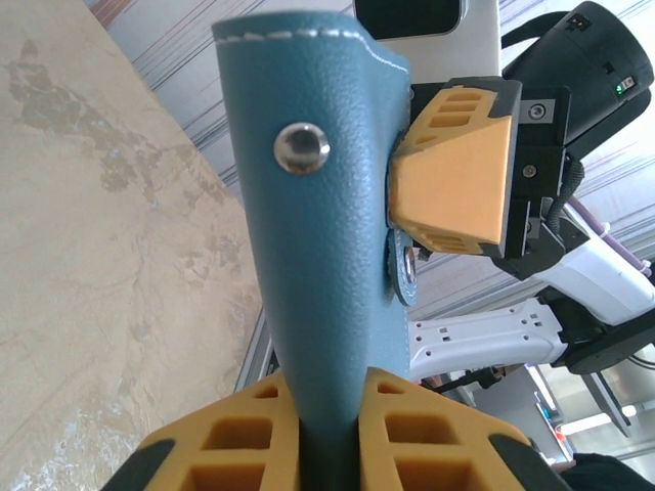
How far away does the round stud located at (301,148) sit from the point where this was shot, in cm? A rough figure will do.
5 cm
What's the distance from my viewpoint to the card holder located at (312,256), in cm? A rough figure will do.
5 cm
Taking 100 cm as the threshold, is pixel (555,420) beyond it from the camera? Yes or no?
yes
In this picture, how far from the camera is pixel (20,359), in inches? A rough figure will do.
10 in
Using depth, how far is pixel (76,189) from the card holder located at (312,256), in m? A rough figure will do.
0.39 m
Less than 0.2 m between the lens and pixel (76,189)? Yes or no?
no
